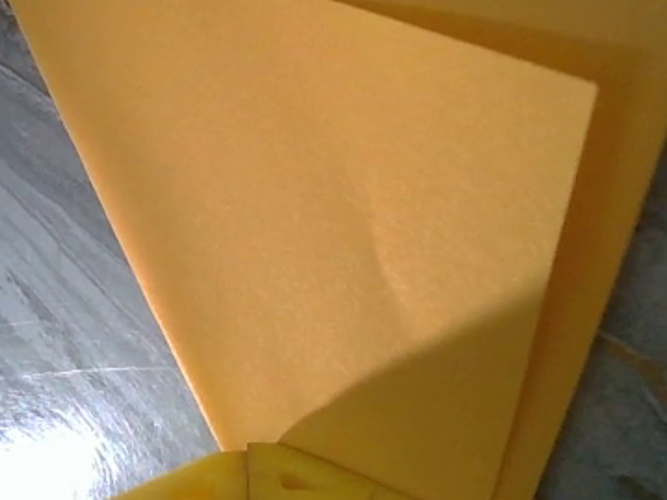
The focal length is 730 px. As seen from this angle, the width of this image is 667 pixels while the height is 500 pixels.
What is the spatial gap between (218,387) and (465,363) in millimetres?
37

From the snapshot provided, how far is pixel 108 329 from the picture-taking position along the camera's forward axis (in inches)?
4.29

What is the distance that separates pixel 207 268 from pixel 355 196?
2.6cm

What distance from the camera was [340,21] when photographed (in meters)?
0.067

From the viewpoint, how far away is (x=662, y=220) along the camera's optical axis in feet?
0.192

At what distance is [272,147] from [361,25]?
17 millimetres

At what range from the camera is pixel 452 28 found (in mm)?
61

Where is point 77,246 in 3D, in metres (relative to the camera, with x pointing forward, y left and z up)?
(0.108, 0.039, 0.001)

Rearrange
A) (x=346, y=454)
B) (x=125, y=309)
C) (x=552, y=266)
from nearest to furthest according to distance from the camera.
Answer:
(x=552, y=266)
(x=346, y=454)
(x=125, y=309)

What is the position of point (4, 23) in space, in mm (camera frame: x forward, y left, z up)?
(102, 49, 34)

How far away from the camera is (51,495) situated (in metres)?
0.138

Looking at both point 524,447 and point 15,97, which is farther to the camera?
point 15,97

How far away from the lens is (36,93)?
10.3cm

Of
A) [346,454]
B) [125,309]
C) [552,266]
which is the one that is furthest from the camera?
[125,309]

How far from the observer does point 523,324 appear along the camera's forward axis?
0.066 m

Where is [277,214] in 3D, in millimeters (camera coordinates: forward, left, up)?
(79, 6, 4)

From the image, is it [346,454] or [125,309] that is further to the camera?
[125,309]

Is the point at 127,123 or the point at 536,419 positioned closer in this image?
the point at 536,419

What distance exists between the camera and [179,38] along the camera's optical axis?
80 mm

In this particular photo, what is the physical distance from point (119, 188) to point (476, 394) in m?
0.053

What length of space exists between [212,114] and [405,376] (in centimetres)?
3.5

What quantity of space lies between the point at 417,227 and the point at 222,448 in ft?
0.156

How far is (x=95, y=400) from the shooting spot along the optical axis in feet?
0.385
